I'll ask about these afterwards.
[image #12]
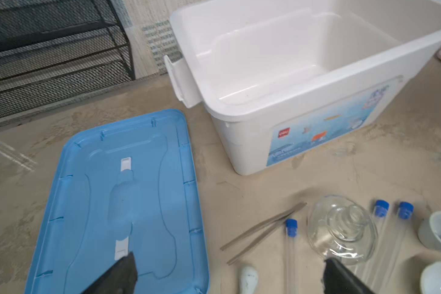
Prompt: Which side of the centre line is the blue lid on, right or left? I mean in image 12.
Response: left

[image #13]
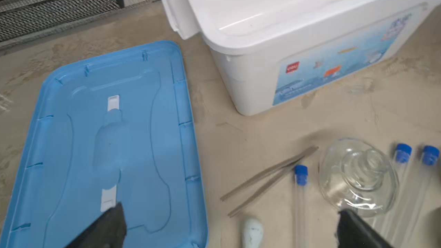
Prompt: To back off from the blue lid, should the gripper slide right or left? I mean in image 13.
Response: right

